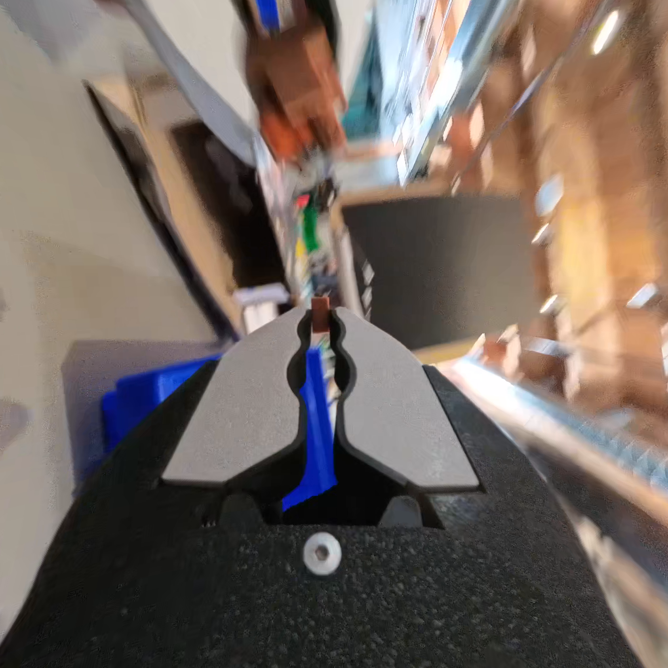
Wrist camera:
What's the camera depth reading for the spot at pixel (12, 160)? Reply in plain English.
Looking through the camera, the spot at pixel (12, 160) is about 6.1 inches away.
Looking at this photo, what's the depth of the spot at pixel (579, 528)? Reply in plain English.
The camera sees the spot at pixel (579, 528) at a depth of 162.8 inches.
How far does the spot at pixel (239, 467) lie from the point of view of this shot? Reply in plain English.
The distance from the camera to the spot at pixel (239, 467) is 2.6 inches.
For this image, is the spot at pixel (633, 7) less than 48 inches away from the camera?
No.
